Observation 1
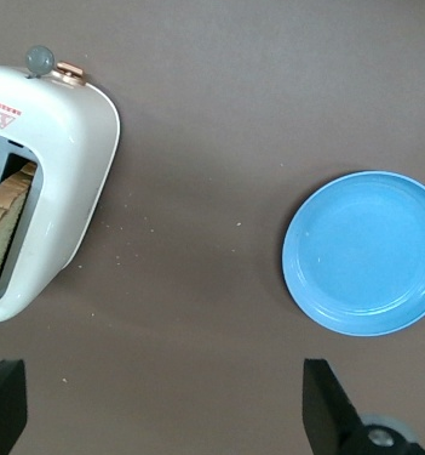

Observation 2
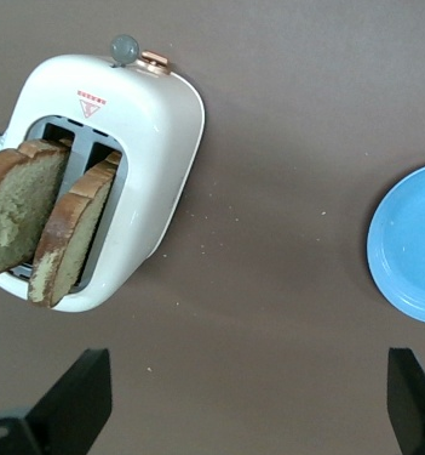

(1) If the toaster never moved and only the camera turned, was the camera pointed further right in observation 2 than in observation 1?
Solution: no
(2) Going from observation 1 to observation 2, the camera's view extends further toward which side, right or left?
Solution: left
